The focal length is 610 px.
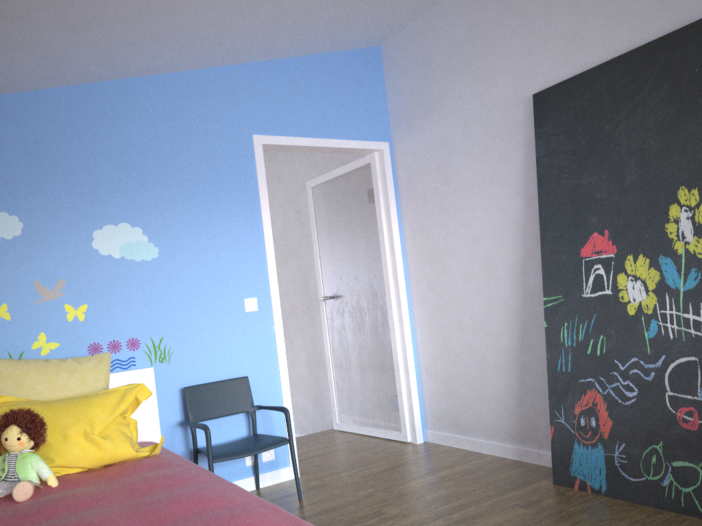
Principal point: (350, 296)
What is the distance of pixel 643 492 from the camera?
266cm

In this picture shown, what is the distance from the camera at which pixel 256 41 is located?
11.3 ft

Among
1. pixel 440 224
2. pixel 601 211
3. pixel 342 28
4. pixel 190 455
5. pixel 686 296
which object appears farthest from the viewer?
pixel 440 224

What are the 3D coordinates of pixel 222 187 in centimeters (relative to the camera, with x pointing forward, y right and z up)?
(361, -77, 65)

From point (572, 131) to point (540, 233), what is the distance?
52 cm

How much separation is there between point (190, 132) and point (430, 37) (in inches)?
64.5

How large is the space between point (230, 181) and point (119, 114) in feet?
2.30

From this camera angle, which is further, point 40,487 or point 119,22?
point 119,22

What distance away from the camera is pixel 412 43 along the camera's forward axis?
13.2ft

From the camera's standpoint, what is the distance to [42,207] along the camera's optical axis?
3092 mm

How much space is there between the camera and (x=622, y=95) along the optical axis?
9.04 ft

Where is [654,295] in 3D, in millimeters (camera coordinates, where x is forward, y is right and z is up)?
(2621, 1310, 4)

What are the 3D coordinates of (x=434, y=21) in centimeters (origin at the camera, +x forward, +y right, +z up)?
(383, 53, 173)

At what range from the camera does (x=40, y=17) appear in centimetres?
240

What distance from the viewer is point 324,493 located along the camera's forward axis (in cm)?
335

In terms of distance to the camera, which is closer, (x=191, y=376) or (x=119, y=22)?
(x=119, y=22)

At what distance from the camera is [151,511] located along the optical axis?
1856mm

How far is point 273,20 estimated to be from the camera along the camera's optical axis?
10.5 ft

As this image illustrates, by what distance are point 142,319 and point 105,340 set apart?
0.72 feet

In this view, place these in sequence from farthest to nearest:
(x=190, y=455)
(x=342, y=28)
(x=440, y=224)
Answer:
(x=440, y=224)
(x=342, y=28)
(x=190, y=455)

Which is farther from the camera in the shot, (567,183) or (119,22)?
(567,183)

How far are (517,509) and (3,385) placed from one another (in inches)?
93.2

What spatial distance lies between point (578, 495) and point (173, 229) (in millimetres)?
2530
